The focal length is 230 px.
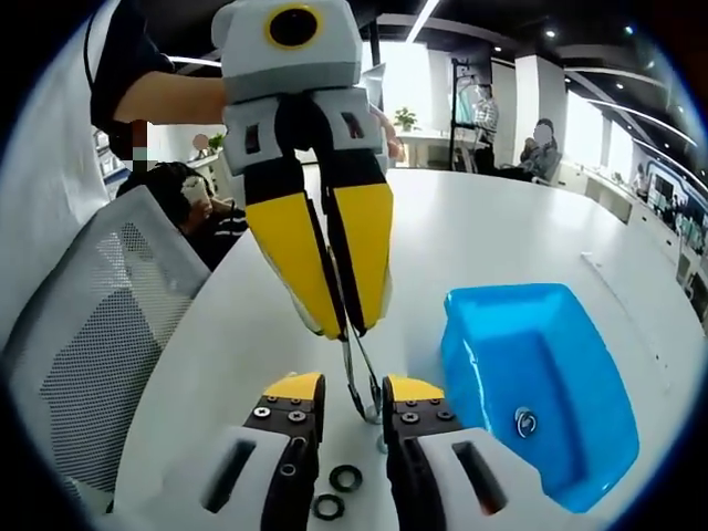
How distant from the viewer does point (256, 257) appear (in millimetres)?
288

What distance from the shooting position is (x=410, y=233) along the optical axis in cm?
31.6

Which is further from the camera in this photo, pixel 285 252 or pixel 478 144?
pixel 478 144

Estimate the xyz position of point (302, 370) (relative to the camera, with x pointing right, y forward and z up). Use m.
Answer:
(-0.039, 0.160, -0.074)

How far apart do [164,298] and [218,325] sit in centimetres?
9.4

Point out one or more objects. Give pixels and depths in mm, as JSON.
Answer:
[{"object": "blue rectangular plastic container", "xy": [470, 355], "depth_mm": 108}, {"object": "shiny metal washer", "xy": [526, 422], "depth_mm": 101}]

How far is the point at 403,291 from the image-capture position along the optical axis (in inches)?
8.80

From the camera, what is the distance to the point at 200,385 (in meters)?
0.14

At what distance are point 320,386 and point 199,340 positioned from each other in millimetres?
159

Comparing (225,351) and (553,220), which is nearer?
(225,351)

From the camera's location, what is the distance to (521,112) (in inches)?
96.94

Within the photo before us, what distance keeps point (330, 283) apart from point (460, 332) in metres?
0.10

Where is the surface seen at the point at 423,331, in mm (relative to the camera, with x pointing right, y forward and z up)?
(56, 183, -50)

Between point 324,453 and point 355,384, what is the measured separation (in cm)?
5.4

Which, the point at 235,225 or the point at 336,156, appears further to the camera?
the point at 235,225

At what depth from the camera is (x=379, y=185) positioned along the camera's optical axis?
3.11 inches

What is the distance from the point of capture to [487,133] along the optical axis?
175.0 centimetres

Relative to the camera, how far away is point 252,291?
233mm
